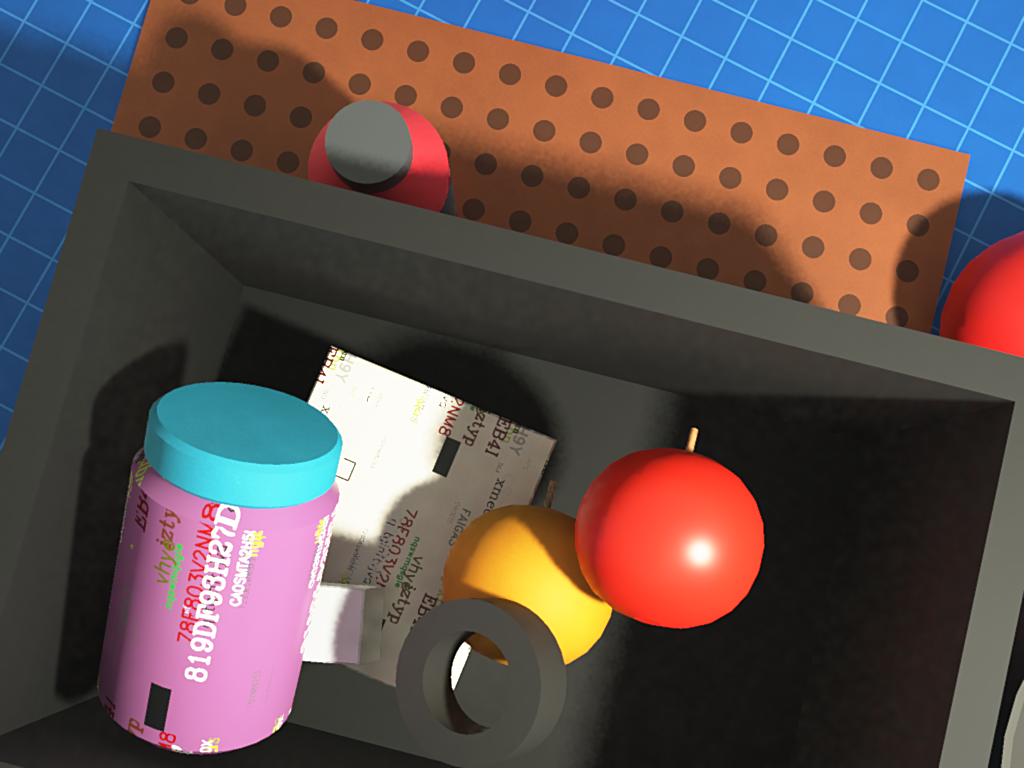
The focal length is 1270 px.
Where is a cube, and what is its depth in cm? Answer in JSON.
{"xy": [346, 624], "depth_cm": 44.5}
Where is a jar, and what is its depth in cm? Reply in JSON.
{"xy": [218, 566], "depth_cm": 37.6}
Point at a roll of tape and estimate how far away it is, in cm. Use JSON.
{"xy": [435, 691], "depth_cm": 41.4}
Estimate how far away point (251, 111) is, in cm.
56.2
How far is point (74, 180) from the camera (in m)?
0.560
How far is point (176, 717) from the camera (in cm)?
39.6
